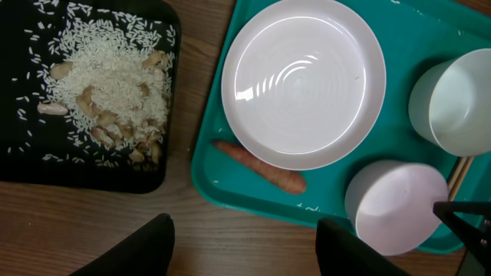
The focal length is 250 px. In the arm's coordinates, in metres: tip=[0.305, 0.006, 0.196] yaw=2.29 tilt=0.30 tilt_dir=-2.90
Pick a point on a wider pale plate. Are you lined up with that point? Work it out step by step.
Wider pale plate: at (304, 76)
Going straight down, the gripper lands at: (220, 134)
Error right in the picture: about 0.095 m
Error up in the picture: about 0.068 m
Picture right, in the arm's axes = (cos(yaw), sin(yaw)) = (cos(2.29), sin(2.29)) = (-0.659, 0.752)
Picture up, in the arm's axes = (-sin(yaw), cos(yaw)) = (-0.752, -0.659)
Move = error right * picture right + error up * picture up = 0.095 * (-0.659, 0.752) + 0.068 * (-0.752, -0.659) = (-0.114, 0.027) m
Goal = tip + move = (0.305, 0.006) + (-0.114, 0.027) = (0.191, 0.033) m
Distance to move = sqrt((-0.114)^2 + 0.027^2) = 0.117 m
Lined up (within 0.02 m)? 0.117 >= 0.02, so no
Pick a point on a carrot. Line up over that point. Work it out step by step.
Carrot: at (287, 179)
Going straight down, the gripper lands at: (220, 134)
Error right in the picture: about 0.076 m
Error up in the picture: about -0.050 m
Picture right, in the arm's axes = (cos(yaw), sin(yaw)) = (cos(2.29), sin(2.29)) = (-0.659, 0.752)
Picture up, in the arm's axes = (-sin(yaw), cos(yaw)) = (-0.752, -0.659)
Move = error right * picture right + error up * picture up = 0.076 * (-0.659, 0.752) + (-0.050) * (-0.752, -0.659) = (-0.012, 0.090) m
Goal = tip + move = (0.305, 0.006) + (-0.012, 0.090) = (0.293, 0.096) m
Distance to move = sqrt((-0.012)^2 + 0.090^2) = 0.091 m
Lined up before moving (within 0.02 m)? 0.091 >= 0.02, so no
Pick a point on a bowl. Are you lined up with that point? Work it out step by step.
Bowl: at (396, 188)
Going straight down, the gripper lands at: (220, 134)
Error right in the picture: about 0.218 m
Error up in the picture: about -0.066 m
Picture right, in the arm's axes = (cos(yaw), sin(yaw)) = (cos(2.29), sin(2.29)) = (-0.659, 0.752)
Picture up, in the arm's axes = (-sin(yaw), cos(yaw)) = (-0.752, -0.659)
Move = error right * picture right + error up * picture up = 0.218 * (-0.659, 0.752) + (-0.066) * (-0.752, -0.659) = (-0.094, 0.207) m
Goal = tip + move = (0.305, 0.006) + (-0.094, 0.207) = (0.211, 0.213) m
Distance to move = sqrt((-0.094)^2 + 0.207^2) = 0.227 m
Lined up (within 0.02 m)? 0.227 >= 0.02, so no
